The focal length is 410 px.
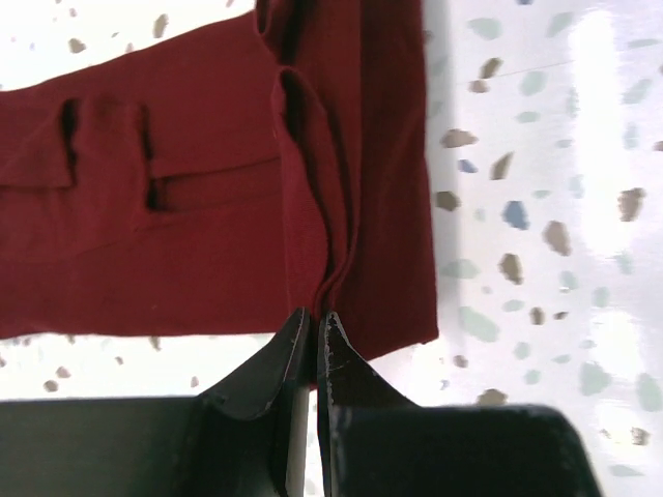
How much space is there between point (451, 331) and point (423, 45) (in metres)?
0.184

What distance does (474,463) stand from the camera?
31 millimetres

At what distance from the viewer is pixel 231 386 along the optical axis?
0.080 metres

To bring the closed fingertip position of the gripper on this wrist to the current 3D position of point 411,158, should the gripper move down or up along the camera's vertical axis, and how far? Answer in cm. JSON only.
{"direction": "up", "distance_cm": 8.1}

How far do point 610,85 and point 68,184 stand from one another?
1.395ft

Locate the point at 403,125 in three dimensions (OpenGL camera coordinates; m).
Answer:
(0.040, 0.077, -0.245)

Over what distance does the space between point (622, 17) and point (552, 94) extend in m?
0.051

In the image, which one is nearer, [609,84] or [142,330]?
[609,84]

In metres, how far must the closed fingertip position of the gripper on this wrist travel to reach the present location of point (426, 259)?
0.111

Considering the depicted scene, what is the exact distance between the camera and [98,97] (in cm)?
35.9

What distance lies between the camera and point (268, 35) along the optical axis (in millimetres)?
254

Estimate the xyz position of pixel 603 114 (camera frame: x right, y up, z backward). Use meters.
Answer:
(0.150, 0.078, -0.226)

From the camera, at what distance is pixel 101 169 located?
35.5cm

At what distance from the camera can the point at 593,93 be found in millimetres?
227

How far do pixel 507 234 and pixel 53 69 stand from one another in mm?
440

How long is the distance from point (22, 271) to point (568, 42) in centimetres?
49.4

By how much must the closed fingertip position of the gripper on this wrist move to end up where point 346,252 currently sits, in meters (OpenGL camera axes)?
(0.012, 0.024, -0.051)

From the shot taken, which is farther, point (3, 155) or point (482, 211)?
point (3, 155)

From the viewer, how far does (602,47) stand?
0.739 feet

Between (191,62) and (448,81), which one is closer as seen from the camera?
(448,81)

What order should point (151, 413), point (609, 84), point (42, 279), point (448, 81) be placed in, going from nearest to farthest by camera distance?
point (151, 413) < point (609, 84) < point (448, 81) < point (42, 279)

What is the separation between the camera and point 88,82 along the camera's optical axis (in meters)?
0.364

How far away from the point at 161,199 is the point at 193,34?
0.443 feet

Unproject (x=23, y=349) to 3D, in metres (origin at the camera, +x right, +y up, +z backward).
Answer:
(-0.325, -0.101, -0.411)

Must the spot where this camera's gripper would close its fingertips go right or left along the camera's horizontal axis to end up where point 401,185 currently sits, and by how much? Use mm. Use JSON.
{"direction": "right", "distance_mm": 45}

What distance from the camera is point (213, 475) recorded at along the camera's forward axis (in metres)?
0.036

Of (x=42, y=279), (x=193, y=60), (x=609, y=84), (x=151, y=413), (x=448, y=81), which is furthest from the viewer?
(x=42, y=279)
